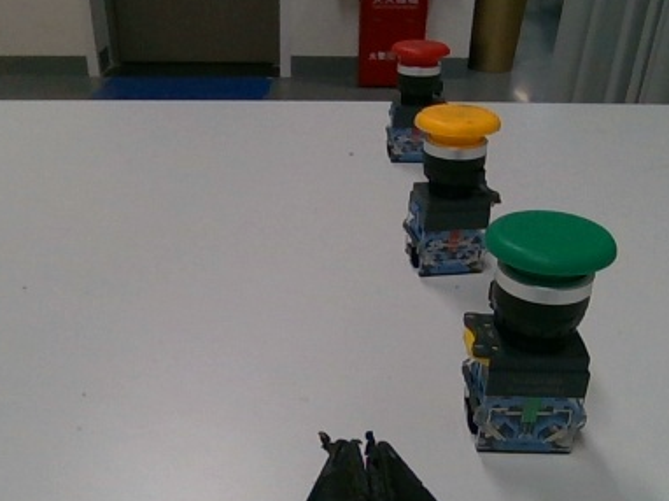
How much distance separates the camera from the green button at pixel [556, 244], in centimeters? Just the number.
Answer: 21
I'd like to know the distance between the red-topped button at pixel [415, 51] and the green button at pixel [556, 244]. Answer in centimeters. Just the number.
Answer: 29
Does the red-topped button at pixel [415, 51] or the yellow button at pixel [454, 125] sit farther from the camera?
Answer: red-topped button
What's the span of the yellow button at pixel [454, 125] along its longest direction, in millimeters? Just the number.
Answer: 37
